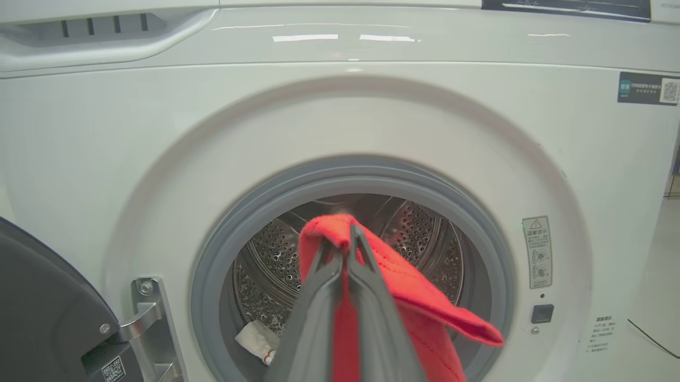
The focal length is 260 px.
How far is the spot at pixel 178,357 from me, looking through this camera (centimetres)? 25.1 centimetres.
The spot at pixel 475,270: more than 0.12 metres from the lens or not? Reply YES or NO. YES.
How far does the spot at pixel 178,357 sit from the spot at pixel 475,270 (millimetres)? 311 millimetres.
